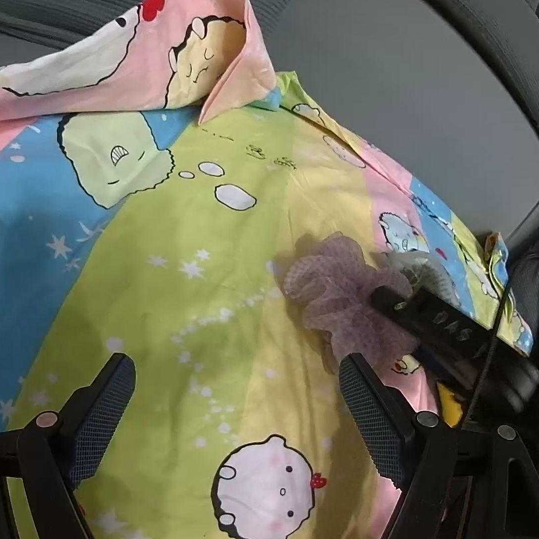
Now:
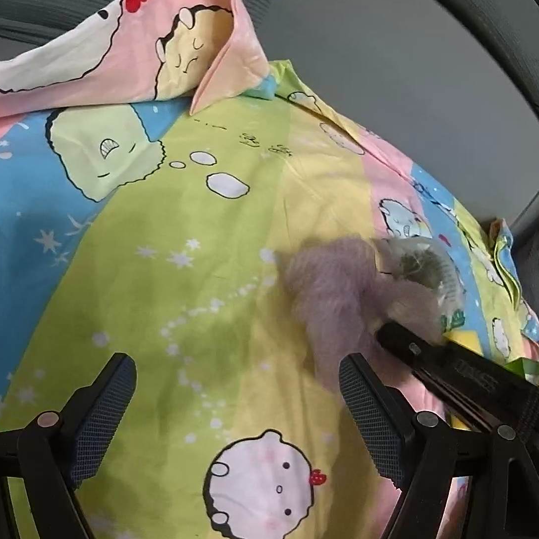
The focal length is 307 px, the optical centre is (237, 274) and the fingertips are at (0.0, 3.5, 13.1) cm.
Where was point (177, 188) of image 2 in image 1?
[186, 199]
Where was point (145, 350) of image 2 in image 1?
[157, 357]
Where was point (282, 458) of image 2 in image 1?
[285, 462]
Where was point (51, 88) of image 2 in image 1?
[65, 93]
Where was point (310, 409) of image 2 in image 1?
[312, 414]
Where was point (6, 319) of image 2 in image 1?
[17, 323]
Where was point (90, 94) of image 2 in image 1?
[103, 100]
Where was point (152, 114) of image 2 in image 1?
[161, 122]
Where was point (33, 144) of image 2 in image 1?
[44, 148]
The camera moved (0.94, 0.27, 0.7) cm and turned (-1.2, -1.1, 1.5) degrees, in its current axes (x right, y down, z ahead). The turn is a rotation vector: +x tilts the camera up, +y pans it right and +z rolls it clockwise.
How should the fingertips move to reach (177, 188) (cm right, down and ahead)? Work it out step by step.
Match in image 1: (186, 199)
Lens distortion: too large to triangulate
Estimated depth ≈ 22.9 cm
Right of the camera ≈ -4.7 cm
Down from the camera ≈ -6.6 cm
From the fingertips = (right, down, depth) - fingertips = (-4.7, -6.6, 22.9) - (0.0, 3.5, 13.1) = (-4.7, -10.1, 9.8) cm
Is that point where the fingertips would close? no
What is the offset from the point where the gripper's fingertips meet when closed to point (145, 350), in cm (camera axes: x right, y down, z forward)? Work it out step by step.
Match in image 1: (157, 357)
Lens distortion: small
Corrected for the turn = (157, 357) rotated by (1.2, 1.1, -1.5) degrees = (166, 352)
Disparity in x = 166 - 145 = 21 px
Pixels from centre = 166 - 237 = -71 px
Depth = (focal length * move right - pixels from centre * move ahead) / disparity = (307 * 0.94 - (-71) * 0.7) / 21 = (288.58 - (-49.7)) / 21 = 338.28 / 21 = 16.1 cm
Right of the camera ≈ -5.1 cm
Down from the camera ≈ 4.2 cm
From the fingertips = (right, down, depth) - fingertips = (-5.1, 4.2, 16.1) - (0.0, 3.5, 13.1) = (-5.1, 0.7, 3.0) cm
Is that point where the fingertips would close? no
